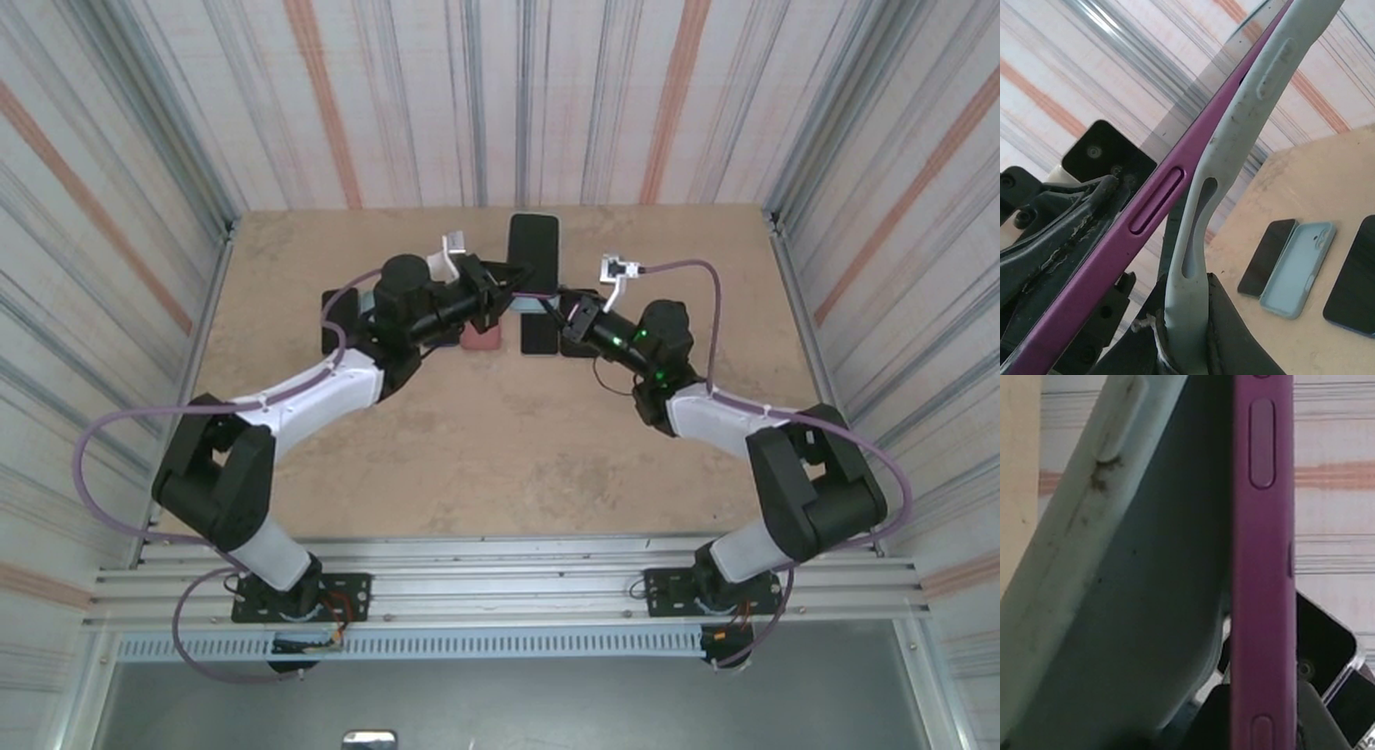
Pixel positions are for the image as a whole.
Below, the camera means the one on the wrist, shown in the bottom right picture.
Distance from the purple phone located at (1260, 469) to point (1317, 685)? Answer: 0.131 m
What's the distance to point (1248, 431) from the camera position? Answer: 0.072 m
So how far away from us is point (1317, 685) in this picture? Answer: 0.185 m
Please verify whether the lens is less than 0.13 m from the purple phone located at (1260, 469). Write 1 for yes and 0 for no. Answer: 1
Depth of point (1009, 667) from the viewer? Answer: 0.069 m
